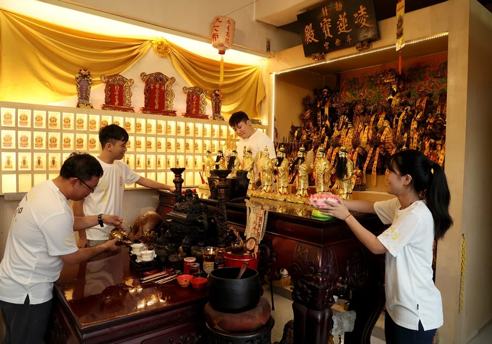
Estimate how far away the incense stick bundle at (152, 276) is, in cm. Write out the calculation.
Edge pixels: (140, 281), (168, 272)
True size ~ 16.2 cm
Apparent size = sqrt((168 - 140)**2 + (281 - 272)**2) = 29 px
Focal length ~ 360 px
Distance from the camera = focal length * true size / apparent size = 360 * 16.2 / 29 = 201.1 cm
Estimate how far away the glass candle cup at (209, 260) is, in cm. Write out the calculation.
Edge pixels: (208, 246), (208, 274)
True size ~ 15.9 cm
Apparent size = 274 - 246 = 28 px
Distance from the camera = focal length * true size / apparent size = 360 * 15.9 / 28 = 204.4 cm
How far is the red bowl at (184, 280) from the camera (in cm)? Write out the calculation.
Edge pixels: (176, 277), (193, 277)
True size ~ 8.6 cm
Apparent size = 193 - 176 = 17 px
Distance from the camera = focal length * true size / apparent size = 360 * 8.6 / 17 = 182.1 cm
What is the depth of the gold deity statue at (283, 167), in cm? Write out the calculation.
Edge pixels: (283, 147), (282, 194)
True size ~ 32.7 cm
Apparent size = sqrt((283 - 282)**2 + (194 - 147)**2) = 47 px
Distance from the camera = focal length * true size / apparent size = 360 * 32.7 / 47 = 250.5 cm
